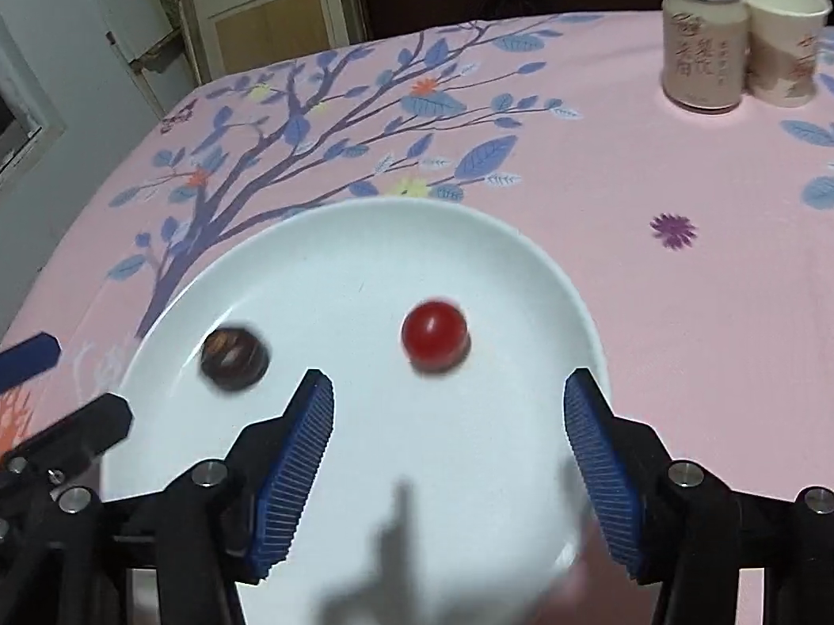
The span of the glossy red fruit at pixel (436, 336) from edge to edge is 29 mm.
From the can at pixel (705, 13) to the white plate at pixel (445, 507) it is 327 mm.
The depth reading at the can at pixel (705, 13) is 265 mm.
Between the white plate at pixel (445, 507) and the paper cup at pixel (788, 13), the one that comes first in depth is the white plate.
